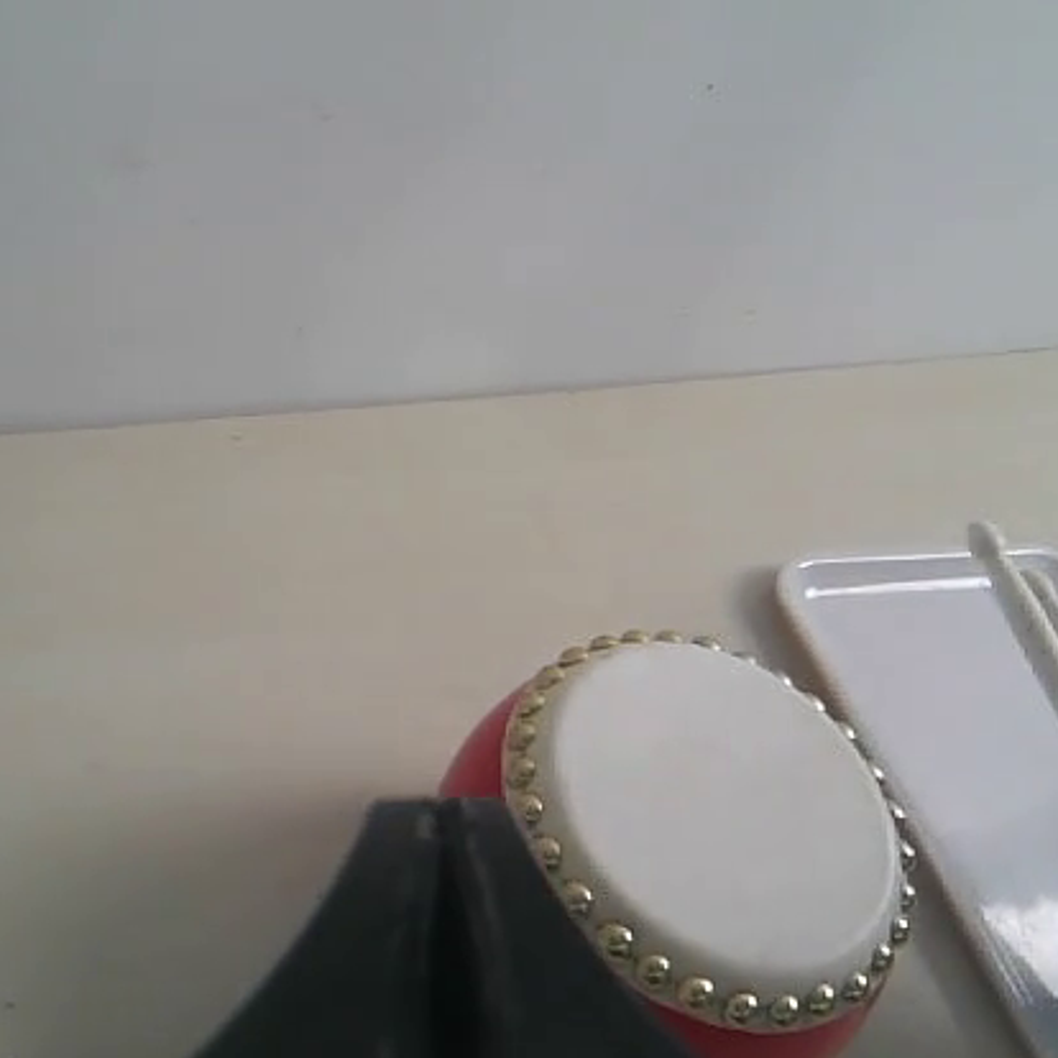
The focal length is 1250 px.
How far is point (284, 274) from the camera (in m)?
0.51
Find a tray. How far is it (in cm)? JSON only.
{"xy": [908, 637], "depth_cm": 58.7}
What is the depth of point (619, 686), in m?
0.37
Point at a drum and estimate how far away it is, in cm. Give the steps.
Pixel: (714, 824)
Endpoints: (556, 664), (875, 998)
Apparent size = sqrt((875 - 556)**2 + (998 - 664)**2) = 462 px
True size ~ 12.3 cm
Distance = focal length * true size / apparent size = 1250 * 12.3 / 462 = 33.3 cm
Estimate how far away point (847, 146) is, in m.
0.59
